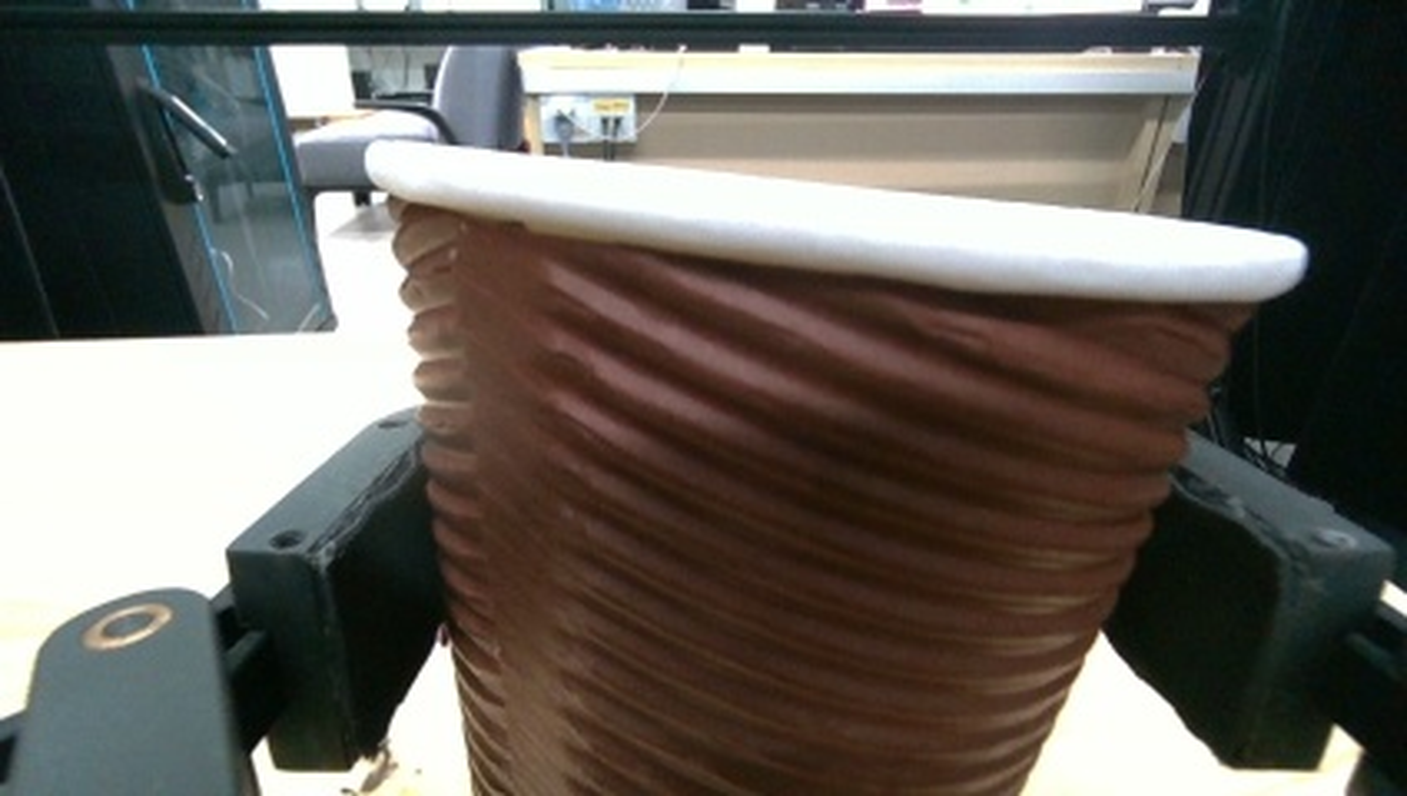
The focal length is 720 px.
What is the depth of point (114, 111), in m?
1.098
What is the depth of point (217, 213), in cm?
139.7
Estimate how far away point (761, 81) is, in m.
1.301
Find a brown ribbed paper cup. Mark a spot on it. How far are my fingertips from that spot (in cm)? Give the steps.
Where the fingertips would meet: at (758, 439), depth ≈ 11.2 cm
Brown ribbed paper cup: at (798, 472), depth ≈ 5.4 cm
Forward = object depth - fingertip depth = 5.4 - 11.2 = -5.8 cm
Right of the fingertips ≈ -0.2 cm
Down from the fingertips ≈ -0.1 cm
Total distance = sqrt(forward^2 + right^2 + down^2) = sqrt((-5.8)^2 + (-0.2)^2 + (-0.1)^2) = 5.8 cm
